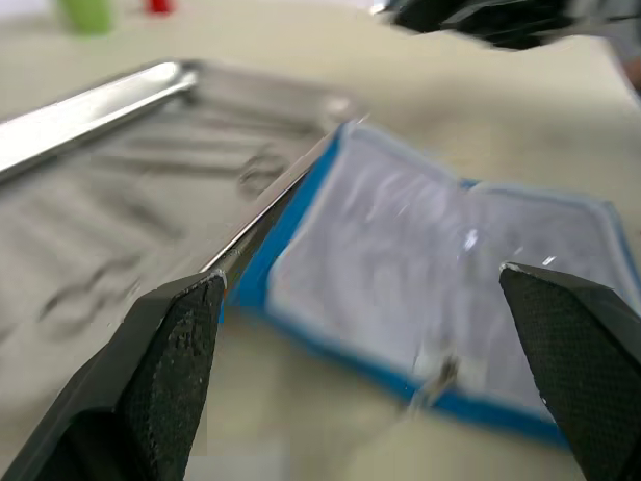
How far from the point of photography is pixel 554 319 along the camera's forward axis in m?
0.078

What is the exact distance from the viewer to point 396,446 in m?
0.136

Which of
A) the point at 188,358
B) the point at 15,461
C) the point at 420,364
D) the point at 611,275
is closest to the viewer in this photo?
the point at 15,461

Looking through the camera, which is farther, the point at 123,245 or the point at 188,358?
the point at 123,245

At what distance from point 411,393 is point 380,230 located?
0.315 ft

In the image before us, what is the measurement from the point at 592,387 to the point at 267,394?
110 mm

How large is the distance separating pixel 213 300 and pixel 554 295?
0.233 ft

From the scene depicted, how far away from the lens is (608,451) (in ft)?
0.208

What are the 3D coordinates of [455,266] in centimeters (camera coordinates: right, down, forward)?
(6.7, 1.3, 20.2)

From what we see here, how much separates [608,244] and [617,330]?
7.52 inches

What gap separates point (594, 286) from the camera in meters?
0.075

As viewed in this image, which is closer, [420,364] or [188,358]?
[188,358]

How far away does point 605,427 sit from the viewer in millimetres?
64

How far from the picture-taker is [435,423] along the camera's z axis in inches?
5.52

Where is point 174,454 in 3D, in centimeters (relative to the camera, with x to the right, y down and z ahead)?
(-2.4, 3.5, 6.8)

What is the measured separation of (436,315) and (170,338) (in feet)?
0.423

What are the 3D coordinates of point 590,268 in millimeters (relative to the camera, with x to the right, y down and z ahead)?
(137, 14, 204)

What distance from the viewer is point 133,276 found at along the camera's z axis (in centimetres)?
20.8

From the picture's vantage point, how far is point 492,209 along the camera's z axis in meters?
0.243

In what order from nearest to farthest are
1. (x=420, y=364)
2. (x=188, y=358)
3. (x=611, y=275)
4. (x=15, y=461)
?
(x=15, y=461), (x=188, y=358), (x=420, y=364), (x=611, y=275)

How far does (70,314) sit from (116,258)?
0.041 metres

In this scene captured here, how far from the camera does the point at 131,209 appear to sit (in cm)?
26.0

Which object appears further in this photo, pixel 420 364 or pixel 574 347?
pixel 420 364
